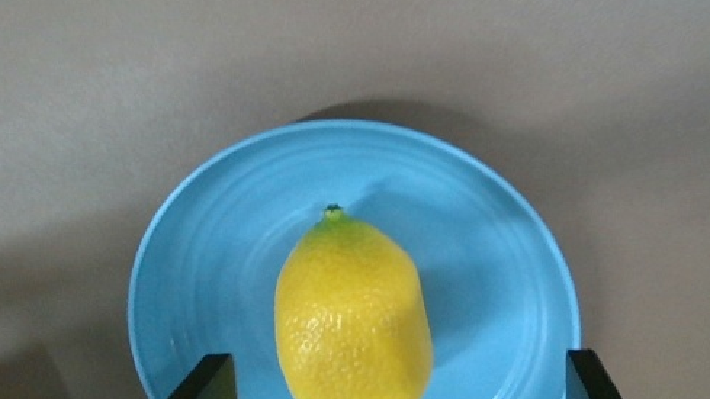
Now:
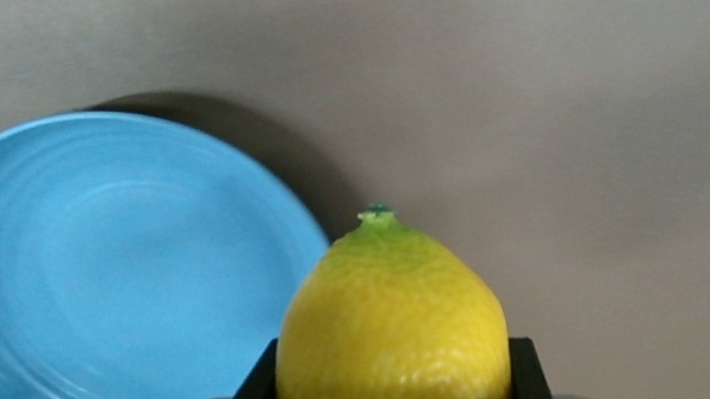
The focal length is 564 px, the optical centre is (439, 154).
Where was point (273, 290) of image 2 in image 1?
[482, 307]
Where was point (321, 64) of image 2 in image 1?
[517, 53]
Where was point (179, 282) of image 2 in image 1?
hidden
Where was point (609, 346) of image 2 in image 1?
out of view
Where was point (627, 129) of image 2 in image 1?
out of view
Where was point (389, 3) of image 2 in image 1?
out of view
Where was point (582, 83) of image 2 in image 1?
out of view
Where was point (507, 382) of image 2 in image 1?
on the gripper
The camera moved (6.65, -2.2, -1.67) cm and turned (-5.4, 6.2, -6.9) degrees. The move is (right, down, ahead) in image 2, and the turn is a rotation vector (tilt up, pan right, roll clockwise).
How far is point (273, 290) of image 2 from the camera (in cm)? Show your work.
Same point in image 1: (482, 307)
Lens distortion: small
With the camera's turn undone = (482, 307) rotated by (5.4, -6.2, 6.9) degrees = (406, 251)
Parallax in x = 406 - 273 = 133 px
Pixels from centre = 406 - 439 = -33 px
Depth = (focal length · move right - pixels from centre · move ahead) / parallax = (564 · 6.65 - (-33) · (-1.67)) / 133 = (3750.6 - 55.11) / 133 = 3695.49 / 133 = 27.8 cm
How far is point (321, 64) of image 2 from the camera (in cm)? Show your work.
Same point in image 1: (517, 53)
Lens distortion: small
With the camera's turn undone = (517, 53) rotated by (5.4, -6.2, 6.9) degrees = (471, 5)
Parallax in x = 471 - 321 = 150 px
Pixels from centre = 471 - 439 = 32 px
Depth = (focal length · move right - pixels from centre · move ahead) / parallax = (564 · 6.65 - 32 · (-1.67)) / 150 = (3750.6 - (-53.44)) / 150 = 3804.04 / 150 = 25.4 cm
